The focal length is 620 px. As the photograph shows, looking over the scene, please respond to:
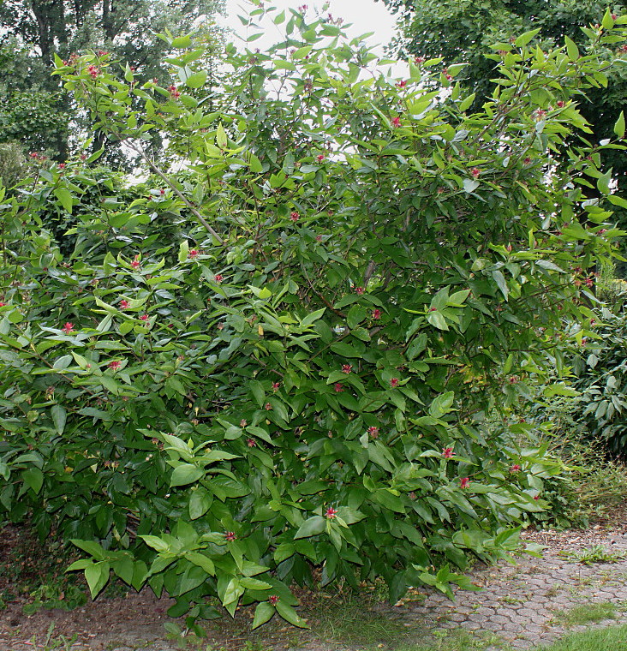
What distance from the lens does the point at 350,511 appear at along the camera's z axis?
8.11 ft

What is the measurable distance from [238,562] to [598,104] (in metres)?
13.7

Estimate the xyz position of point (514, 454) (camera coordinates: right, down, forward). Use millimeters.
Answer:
(1081, 694, 3342)

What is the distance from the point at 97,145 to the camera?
20.4 metres

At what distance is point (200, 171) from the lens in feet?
10.1

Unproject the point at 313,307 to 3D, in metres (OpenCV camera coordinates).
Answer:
(0.00, -0.10, 3.23)

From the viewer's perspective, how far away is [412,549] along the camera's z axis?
3049 millimetres

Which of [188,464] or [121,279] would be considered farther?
[121,279]

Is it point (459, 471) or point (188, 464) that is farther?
point (459, 471)

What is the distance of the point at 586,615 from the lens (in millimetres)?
3441

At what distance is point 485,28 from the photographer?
13.5 metres

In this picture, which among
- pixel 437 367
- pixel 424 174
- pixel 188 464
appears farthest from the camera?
pixel 437 367

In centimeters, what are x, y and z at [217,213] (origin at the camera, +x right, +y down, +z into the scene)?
(-53, -61, 341)

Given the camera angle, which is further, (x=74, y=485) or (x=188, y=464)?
(x=74, y=485)

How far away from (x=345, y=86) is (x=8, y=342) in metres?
1.86

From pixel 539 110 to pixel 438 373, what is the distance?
133 cm

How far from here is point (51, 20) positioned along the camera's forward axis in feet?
87.5

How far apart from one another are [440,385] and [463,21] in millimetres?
12580

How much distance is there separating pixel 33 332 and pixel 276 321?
4.64 ft

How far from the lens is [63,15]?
26.8 m

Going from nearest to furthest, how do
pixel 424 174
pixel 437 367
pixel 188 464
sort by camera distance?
pixel 188 464, pixel 424 174, pixel 437 367

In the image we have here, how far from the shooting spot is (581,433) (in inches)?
245

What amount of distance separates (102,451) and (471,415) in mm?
1910
